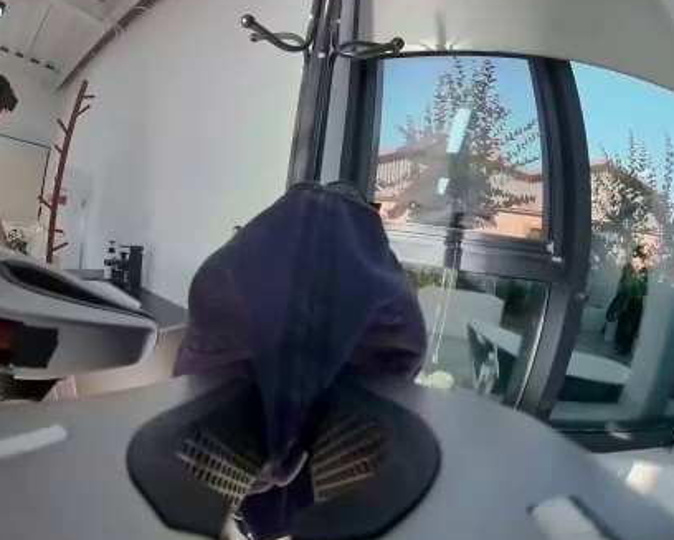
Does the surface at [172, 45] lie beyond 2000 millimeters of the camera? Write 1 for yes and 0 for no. 0
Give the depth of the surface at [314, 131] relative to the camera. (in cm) 32.1 centimeters.
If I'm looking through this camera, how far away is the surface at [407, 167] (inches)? 31.3 inches.
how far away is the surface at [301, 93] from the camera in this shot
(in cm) 33.3 centimeters.
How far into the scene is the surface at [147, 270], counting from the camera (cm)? 78.7 centimeters.
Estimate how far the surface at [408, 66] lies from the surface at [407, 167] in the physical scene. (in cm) 41.3 centimeters.
